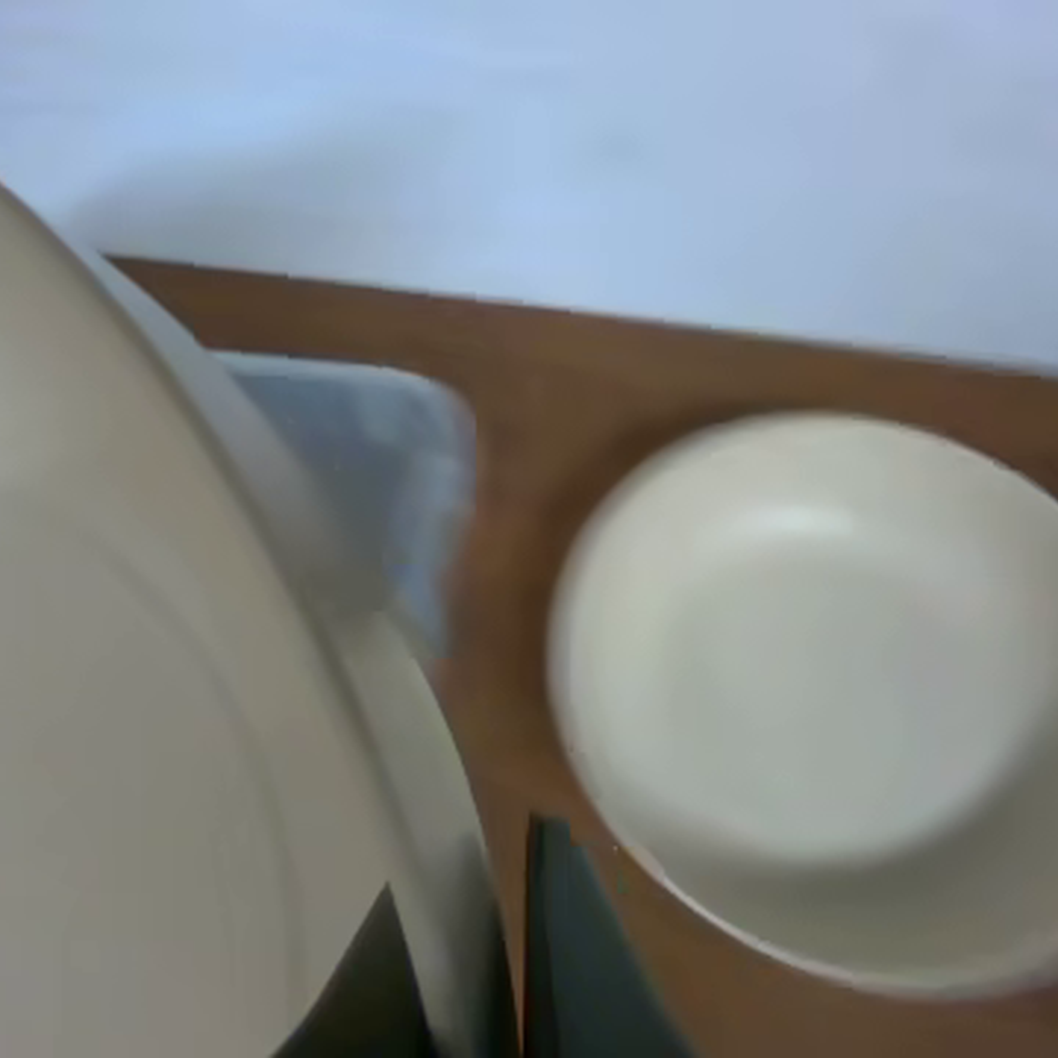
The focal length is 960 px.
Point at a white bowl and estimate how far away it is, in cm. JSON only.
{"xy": [877, 724], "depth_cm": 36.0}
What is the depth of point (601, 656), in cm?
36.8
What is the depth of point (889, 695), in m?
0.36
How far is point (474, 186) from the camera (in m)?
0.43
